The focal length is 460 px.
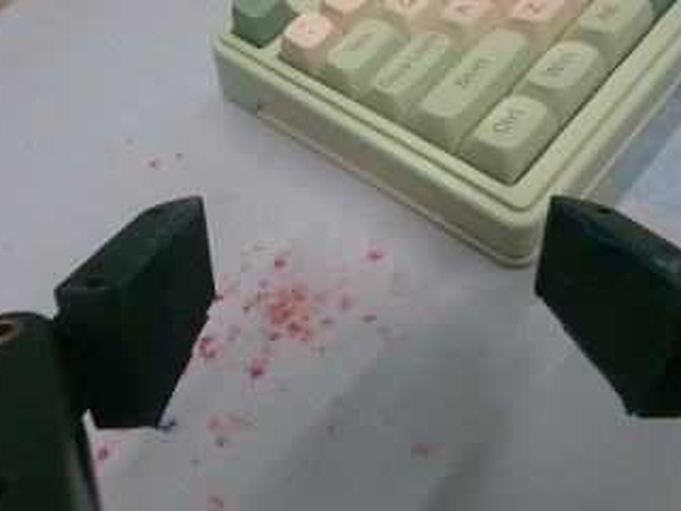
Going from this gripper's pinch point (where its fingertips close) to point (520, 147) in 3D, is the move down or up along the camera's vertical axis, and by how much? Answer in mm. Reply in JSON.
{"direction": "up", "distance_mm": 23}

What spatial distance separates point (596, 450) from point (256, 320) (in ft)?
0.32

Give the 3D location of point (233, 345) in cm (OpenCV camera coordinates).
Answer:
(-3.3, 2.8, 14.4)

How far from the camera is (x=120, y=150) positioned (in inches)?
8.14

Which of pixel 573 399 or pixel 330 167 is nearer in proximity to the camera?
pixel 573 399

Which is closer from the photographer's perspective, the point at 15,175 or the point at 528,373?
the point at 528,373

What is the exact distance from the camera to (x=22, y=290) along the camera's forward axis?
18.2cm

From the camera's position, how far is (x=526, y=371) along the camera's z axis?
0.384 ft

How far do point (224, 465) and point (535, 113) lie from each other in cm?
12.6

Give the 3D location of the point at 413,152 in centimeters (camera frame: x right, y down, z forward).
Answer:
(2.1, -2.9, 13.1)

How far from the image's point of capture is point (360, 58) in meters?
0.14

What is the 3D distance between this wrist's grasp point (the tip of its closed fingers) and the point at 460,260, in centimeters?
4.1

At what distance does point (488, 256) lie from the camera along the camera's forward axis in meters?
0.13

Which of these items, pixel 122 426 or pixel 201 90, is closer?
pixel 122 426

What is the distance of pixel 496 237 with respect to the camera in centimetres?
12.4

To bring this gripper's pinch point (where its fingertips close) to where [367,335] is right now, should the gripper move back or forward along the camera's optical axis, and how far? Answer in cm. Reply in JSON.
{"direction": "forward", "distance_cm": 2.6}

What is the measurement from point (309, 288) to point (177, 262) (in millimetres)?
62

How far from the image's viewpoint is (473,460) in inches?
4.37

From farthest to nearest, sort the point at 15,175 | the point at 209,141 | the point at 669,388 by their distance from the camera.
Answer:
1. the point at 15,175
2. the point at 209,141
3. the point at 669,388

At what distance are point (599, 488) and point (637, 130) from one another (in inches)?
3.94

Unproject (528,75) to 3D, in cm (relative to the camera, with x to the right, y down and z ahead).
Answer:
(5.2, -4.9, 12.5)

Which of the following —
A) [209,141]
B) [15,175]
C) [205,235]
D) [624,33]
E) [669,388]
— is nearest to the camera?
[669,388]

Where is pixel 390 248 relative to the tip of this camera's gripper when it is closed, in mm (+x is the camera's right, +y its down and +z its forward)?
(8, 2, 38)

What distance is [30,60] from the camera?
26.9cm

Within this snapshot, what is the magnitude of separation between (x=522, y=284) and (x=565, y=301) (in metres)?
0.04

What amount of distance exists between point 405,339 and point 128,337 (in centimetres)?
7.8

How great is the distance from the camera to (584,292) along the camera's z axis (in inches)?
3.44
